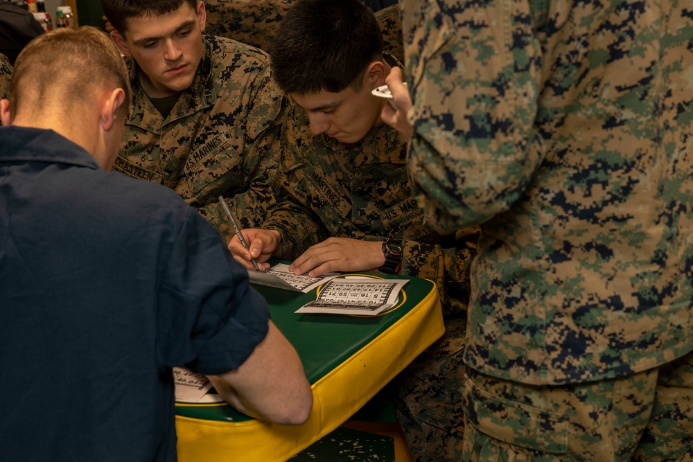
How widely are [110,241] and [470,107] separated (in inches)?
21.1

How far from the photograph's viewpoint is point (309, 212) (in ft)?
7.75

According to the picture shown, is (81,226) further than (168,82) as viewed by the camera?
No

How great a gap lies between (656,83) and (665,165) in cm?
14

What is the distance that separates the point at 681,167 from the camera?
3.66 ft

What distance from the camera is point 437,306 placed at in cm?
170

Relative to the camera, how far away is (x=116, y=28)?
2398 millimetres

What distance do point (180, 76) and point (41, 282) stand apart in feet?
4.95

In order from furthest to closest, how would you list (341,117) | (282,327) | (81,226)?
(341,117), (282,327), (81,226)

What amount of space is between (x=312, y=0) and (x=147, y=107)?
790 mm

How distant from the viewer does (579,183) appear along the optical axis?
105 centimetres

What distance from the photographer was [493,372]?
1.14 meters

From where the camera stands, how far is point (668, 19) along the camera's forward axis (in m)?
1.07

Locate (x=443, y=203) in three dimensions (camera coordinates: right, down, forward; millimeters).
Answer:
(141, -39, 1031)

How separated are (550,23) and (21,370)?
911mm

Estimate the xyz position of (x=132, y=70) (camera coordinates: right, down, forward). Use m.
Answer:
(-0.76, -0.57, 2.53)

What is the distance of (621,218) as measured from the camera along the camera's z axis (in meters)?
1.05

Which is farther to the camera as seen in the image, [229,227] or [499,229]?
[229,227]

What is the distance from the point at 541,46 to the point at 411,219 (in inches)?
46.0

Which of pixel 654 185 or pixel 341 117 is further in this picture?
pixel 341 117

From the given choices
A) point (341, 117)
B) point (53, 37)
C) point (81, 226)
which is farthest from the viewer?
point (341, 117)

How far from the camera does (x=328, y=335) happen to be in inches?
57.7

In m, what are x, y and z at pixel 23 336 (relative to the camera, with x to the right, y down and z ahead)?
(-0.47, 0.15, 1.03)
